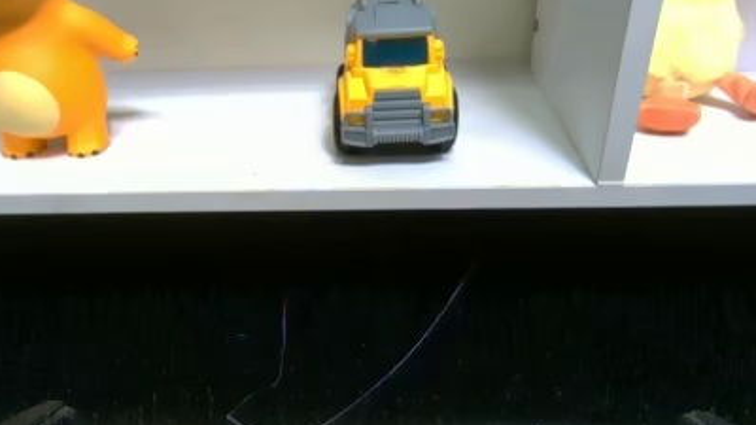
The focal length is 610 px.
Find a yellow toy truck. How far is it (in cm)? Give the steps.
Position in the image: (397, 72)
Endpoints: (339, 69), (448, 69)
Apparent size = 448 - 339 = 109 px
Real size ≈ 5.4 cm
Depth = focal length * real size / apparent size = 610 * 5.4 / 109 = 30.2 cm
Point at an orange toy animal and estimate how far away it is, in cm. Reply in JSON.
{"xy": [10, 36], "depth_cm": 30.0}
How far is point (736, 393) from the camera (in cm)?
29.7
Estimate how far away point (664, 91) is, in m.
0.327
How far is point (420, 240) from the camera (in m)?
0.426
